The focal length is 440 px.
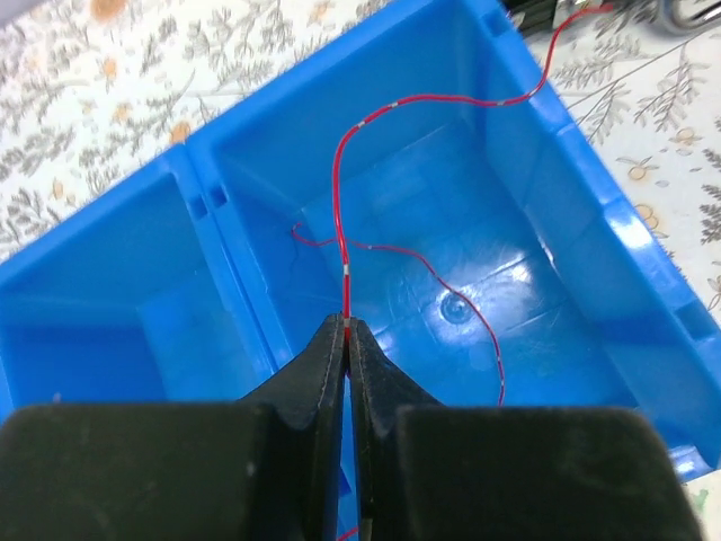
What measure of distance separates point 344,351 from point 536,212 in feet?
0.573

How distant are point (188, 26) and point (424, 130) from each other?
9.08 inches

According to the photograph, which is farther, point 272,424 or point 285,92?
point 285,92

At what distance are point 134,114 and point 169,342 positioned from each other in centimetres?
19.6

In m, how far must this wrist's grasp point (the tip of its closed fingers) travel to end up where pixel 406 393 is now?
0.067

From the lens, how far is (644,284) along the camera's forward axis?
0.153 metres

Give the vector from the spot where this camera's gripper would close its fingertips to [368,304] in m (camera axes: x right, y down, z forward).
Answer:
(0.013, 0.002, 0.140)

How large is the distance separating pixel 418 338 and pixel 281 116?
15.4 centimetres

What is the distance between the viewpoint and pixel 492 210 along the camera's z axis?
0.276 metres

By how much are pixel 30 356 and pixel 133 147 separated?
19.5cm

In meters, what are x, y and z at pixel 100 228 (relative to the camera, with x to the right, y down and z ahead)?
(-0.130, -0.024, 0.228)

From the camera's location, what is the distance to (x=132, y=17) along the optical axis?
38.6cm

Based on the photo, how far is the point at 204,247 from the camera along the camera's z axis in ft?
0.663

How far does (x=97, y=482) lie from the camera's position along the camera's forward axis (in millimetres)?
30

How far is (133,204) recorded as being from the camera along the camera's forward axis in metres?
0.222

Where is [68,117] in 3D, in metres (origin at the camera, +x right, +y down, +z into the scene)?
(-0.254, -0.140, 0.391)

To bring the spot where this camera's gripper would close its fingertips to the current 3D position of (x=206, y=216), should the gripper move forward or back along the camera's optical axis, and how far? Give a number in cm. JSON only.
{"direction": "forward", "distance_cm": 5.4}

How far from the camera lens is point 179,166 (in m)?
0.211

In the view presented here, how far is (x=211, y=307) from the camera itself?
32.1 cm

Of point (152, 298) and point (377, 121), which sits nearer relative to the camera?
point (377, 121)

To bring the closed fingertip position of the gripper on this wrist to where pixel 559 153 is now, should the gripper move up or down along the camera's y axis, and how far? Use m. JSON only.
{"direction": "up", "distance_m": 0.064}

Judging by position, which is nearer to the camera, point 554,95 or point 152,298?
point 554,95

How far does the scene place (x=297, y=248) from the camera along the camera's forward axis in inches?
10.43

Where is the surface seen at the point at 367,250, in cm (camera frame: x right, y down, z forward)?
(1.1, -1.6, 29.4)

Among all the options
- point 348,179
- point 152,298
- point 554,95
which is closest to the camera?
point 554,95

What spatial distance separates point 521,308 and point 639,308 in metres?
0.095

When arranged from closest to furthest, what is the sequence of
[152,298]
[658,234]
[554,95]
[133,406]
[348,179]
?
[133,406], [554,95], [658,234], [348,179], [152,298]
